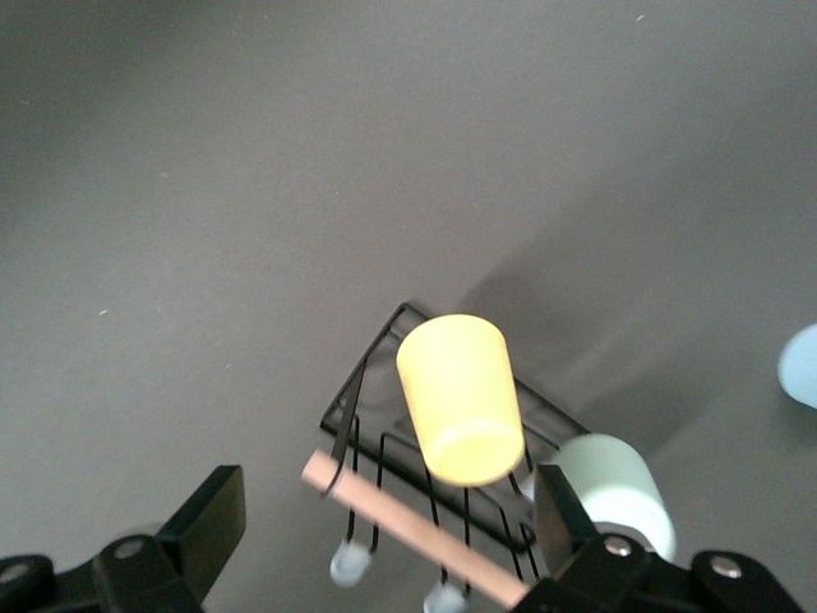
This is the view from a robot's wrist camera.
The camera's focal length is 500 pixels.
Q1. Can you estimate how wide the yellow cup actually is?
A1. Close to 6.5 centimetres.

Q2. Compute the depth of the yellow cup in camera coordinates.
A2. It's roughly 27.5 centimetres from the lens.

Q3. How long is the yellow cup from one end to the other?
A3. It measures roughly 10.2 centimetres.

